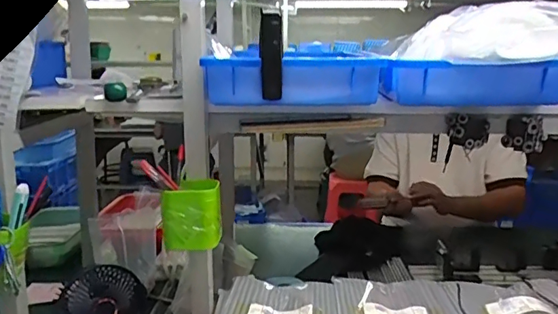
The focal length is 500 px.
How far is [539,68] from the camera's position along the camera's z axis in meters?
0.629

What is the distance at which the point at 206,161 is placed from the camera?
713 millimetres

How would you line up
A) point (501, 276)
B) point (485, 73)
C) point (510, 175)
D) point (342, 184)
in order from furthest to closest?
point (342, 184)
point (510, 175)
point (501, 276)
point (485, 73)

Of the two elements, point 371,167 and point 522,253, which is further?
point 371,167

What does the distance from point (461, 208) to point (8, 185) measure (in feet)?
3.864

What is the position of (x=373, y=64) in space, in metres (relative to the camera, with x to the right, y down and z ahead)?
(0.117, -0.115, 0.628)

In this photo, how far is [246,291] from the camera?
796 mm

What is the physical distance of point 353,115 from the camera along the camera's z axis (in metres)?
0.702

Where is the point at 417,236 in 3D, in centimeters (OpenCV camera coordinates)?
(40.2, 23.1, 146.1)

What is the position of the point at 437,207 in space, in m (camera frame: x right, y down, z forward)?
(0.461, 0.147, 1.467)

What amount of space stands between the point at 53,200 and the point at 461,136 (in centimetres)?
134.5

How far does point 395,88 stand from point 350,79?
0.073 metres

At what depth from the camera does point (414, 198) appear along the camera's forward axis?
1.401 metres

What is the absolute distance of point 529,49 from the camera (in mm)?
666

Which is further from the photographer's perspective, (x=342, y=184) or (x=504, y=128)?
(x=342, y=184)

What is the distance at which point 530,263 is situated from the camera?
3.863ft

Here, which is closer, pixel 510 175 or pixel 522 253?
pixel 522 253

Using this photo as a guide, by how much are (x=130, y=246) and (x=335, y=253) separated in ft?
1.659

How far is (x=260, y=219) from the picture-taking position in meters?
2.957

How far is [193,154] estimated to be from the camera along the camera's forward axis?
0.711m

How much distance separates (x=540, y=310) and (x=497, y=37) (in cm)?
38.5

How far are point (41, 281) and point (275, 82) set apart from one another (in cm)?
86.9

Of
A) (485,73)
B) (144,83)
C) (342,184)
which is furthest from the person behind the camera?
(342,184)
